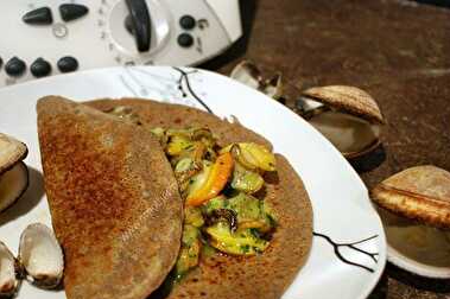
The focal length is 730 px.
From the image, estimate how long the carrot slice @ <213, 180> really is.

1.4 inches

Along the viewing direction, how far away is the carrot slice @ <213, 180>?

16.1 inches

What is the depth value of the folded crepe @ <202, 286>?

15.1 inches

